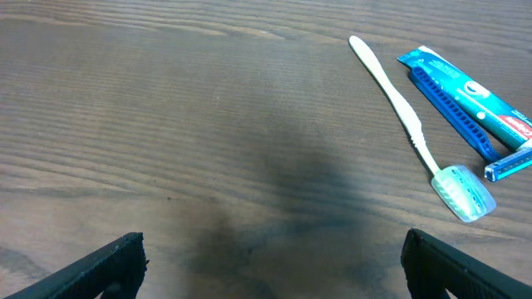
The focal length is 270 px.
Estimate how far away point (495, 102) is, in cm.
20.9
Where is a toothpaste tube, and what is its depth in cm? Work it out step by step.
Pixel: (499, 117)
Edges: (461, 106), (479, 84)
Apparent span = √((479 - 461)² + (106 - 84)²) = 28 px
True span ≈ 2.3 cm
Distance = focal length · true span / apparent span = 270 · 2.3 / 28 = 22.2 cm
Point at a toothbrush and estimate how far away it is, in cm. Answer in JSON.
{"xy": [462, 192], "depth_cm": 17.8}
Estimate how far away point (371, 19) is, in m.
0.290
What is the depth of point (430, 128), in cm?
21.9
